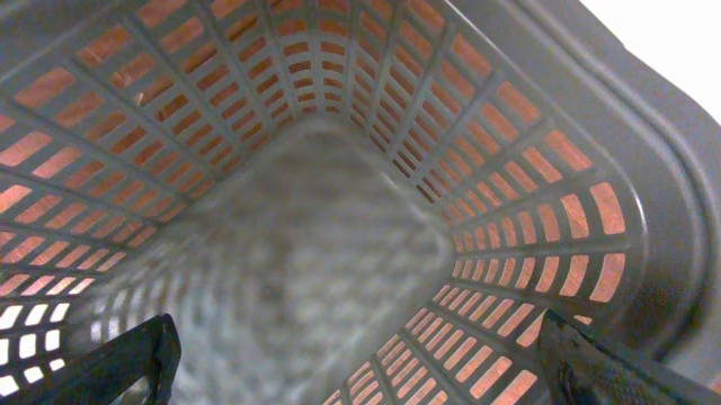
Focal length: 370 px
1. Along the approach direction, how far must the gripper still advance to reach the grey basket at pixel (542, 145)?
It's 4.6 in.
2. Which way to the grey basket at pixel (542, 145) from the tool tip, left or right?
I'm going with right.
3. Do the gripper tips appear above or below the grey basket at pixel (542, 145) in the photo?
In the photo, the gripper tips are below the grey basket at pixel (542, 145).
